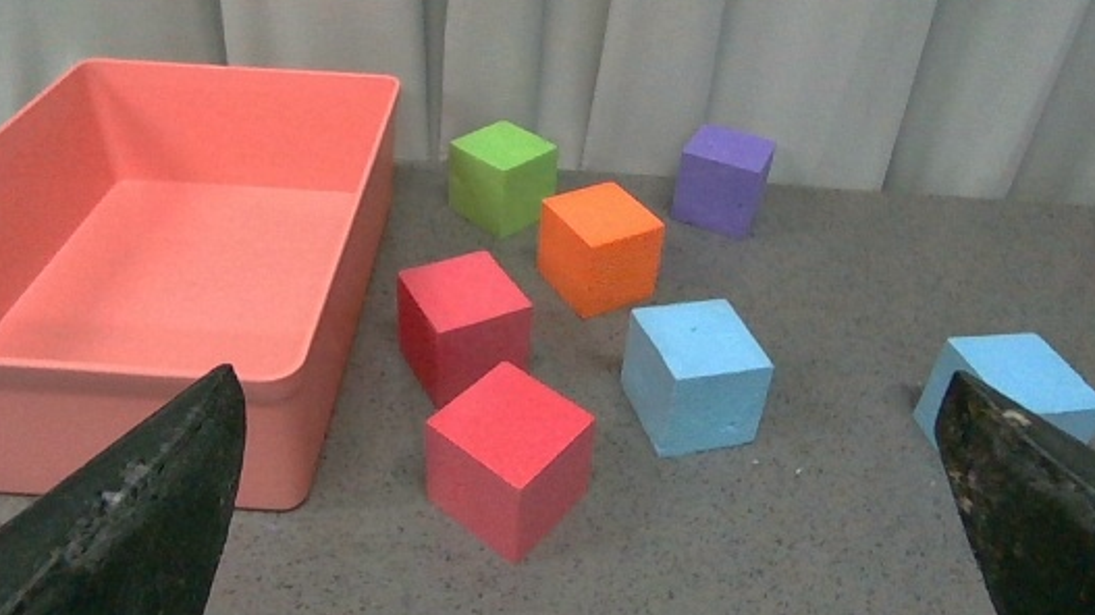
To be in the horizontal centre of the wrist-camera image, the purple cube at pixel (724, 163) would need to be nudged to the left.
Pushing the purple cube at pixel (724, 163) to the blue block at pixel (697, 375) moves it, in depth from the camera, closer
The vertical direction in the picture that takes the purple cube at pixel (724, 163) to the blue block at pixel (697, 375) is down.
